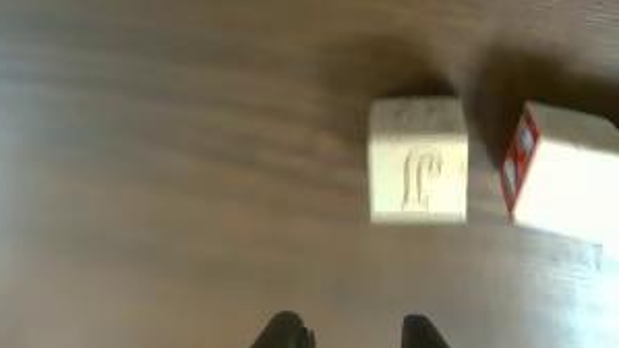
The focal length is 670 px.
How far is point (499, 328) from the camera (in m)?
0.27
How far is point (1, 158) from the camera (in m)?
0.25
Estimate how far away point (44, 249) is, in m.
0.27
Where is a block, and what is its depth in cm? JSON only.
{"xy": [417, 125], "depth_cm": 21.4}
